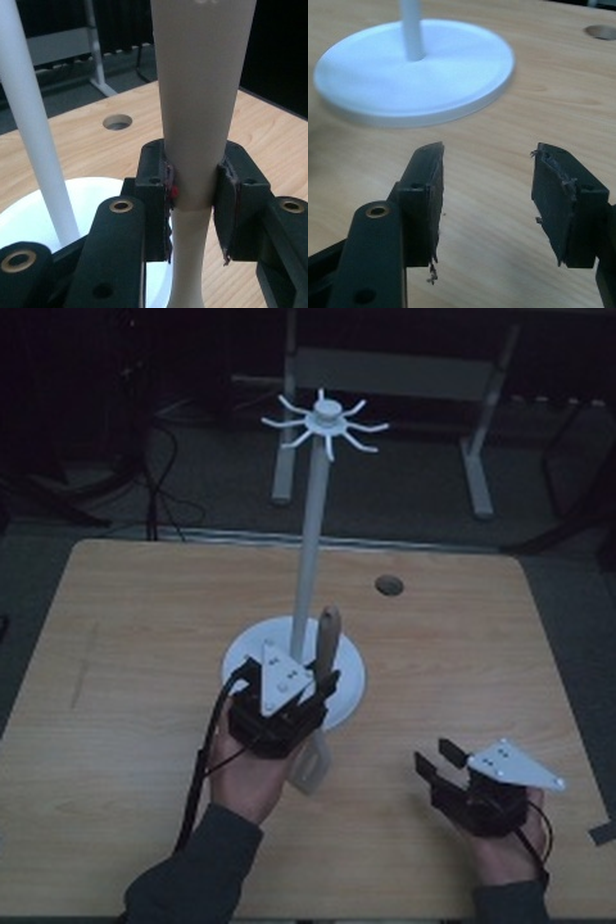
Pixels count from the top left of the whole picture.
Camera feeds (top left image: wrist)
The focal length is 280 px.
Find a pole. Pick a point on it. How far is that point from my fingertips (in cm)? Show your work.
Where the fingertips would meet: at (189, 159), depth ≈ 11.2 cm
Pole: at (23, 116), depth ≈ 17.6 cm
Forward = object depth - fingertip depth = 17.6 - 11.2 = 6.4 cm
Right of the fingertips ≈ -9.9 cm
Down from the fingertips ≈ -2.6 cm
Straight-line distance = √(forward² + right² + down²) = √(6.4² + (-9.9)² + (-2.6)²) = 12.1 cm
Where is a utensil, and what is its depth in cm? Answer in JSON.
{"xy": [200, 97], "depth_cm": 6.9}
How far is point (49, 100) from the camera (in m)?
1.723
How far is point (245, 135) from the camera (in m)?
0.441
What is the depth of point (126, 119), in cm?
48.1
